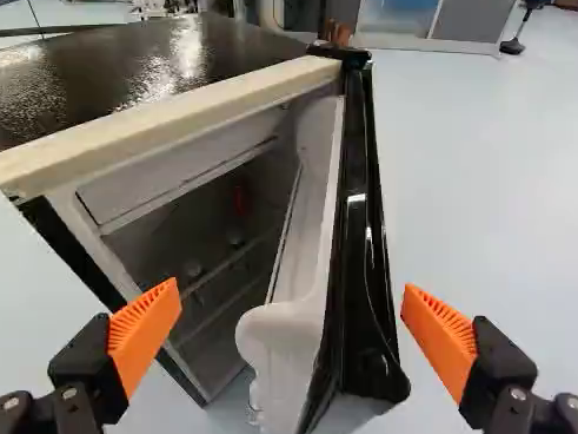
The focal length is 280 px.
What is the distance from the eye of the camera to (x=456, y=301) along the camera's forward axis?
103.6 cm

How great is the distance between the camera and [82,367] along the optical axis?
0.344 feet

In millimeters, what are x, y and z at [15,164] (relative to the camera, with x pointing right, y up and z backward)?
(-218, 42, -225)

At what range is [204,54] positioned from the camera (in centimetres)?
42.8

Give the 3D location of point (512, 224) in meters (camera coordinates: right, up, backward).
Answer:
(1.104, -0.040, -1.359)

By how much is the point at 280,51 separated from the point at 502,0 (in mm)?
4172

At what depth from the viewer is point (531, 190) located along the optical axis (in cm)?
156.1

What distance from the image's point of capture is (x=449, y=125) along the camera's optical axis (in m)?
2.089

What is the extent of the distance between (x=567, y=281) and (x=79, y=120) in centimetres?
165.4

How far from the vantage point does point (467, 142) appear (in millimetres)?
1924

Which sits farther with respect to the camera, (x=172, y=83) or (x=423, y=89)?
(x=423, y=89)

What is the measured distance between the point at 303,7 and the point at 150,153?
342.8cm

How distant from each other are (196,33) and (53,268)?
1.046 meters

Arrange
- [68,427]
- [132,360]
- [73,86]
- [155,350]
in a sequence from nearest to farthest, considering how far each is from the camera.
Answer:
[68,427]
[132,360]
[155,350]
[73,86]

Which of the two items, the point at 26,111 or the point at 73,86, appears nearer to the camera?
the point at 26,111

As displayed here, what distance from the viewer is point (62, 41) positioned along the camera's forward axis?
17.84 inches

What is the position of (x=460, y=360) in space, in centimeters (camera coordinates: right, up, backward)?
(7.5, -6.2, -11.8)

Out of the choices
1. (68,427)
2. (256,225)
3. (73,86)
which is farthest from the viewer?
(256,225)

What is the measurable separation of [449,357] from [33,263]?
141.8cm

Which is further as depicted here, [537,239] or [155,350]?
[537,239]

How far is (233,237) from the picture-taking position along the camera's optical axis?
0.739 metres

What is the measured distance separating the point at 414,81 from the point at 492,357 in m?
3.104

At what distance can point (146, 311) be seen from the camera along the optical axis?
0.464 feet
